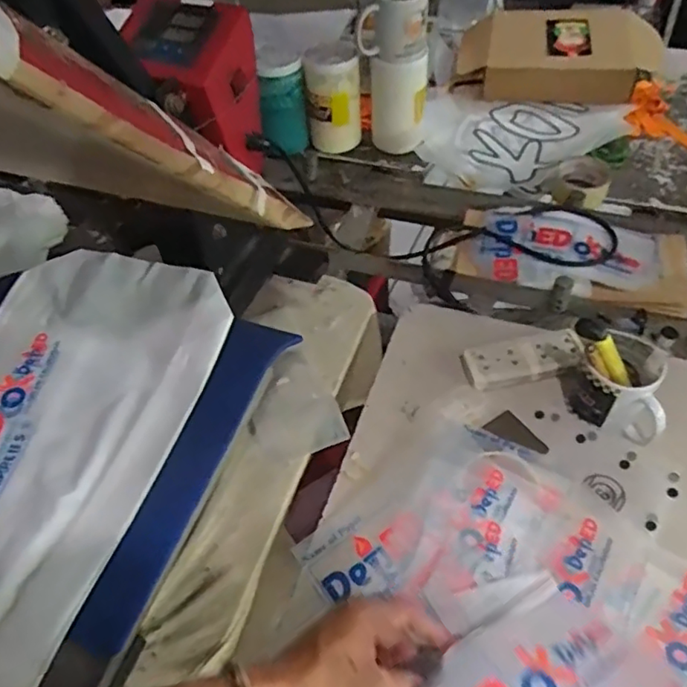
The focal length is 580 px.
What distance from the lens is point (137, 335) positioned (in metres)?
0.63

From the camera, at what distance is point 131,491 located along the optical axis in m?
0.52

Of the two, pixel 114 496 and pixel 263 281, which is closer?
pixel 114 496

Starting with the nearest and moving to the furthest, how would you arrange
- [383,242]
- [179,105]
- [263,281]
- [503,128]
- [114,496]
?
[114,496] → [179,105] → [263,281] → [503,128] → [383,242]

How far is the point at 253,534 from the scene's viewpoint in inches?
24.96

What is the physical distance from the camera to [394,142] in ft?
3.37

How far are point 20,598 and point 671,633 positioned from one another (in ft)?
1.90

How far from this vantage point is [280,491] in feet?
2.18

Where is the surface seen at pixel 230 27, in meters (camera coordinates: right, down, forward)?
(-0.118, -0.330, 0.599)

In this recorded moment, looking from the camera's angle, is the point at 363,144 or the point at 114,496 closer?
the point at 114,496

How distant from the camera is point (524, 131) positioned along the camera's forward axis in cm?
103.1

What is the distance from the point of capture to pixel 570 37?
105.0cm

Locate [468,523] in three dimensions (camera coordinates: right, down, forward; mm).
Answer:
(130, 189, 615)

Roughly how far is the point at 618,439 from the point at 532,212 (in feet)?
1.26

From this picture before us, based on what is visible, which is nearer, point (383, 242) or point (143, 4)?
point (143, 4)

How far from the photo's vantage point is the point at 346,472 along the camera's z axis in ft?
2.20

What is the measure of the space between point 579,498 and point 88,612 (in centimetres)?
48.4

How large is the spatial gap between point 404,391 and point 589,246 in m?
0.37

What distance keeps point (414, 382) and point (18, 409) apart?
0.45m

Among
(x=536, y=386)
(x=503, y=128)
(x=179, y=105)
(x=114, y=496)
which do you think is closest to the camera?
(x=114, y=496)

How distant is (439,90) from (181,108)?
27.00 inches

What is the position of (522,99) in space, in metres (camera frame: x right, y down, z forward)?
(0.329, -0.450, 1.071)

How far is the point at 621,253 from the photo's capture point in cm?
82.9
